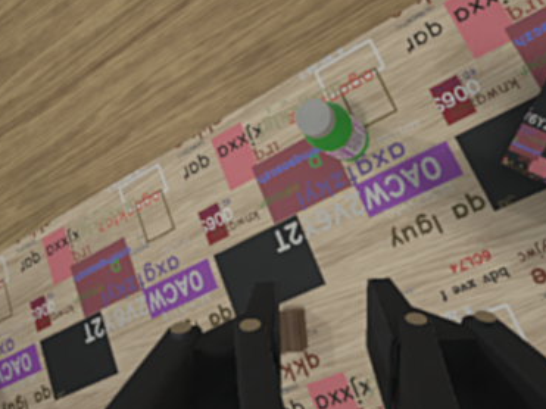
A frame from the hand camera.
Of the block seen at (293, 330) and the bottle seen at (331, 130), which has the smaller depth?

the bottle

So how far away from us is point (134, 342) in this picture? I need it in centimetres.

57.9 centimetres

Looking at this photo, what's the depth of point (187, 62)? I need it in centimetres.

146.6 centimetres

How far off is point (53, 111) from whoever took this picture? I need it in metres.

1.685 metres

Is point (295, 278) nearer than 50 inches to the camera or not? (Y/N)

Y

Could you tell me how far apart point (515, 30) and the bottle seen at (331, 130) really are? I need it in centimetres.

20.4 centimetres

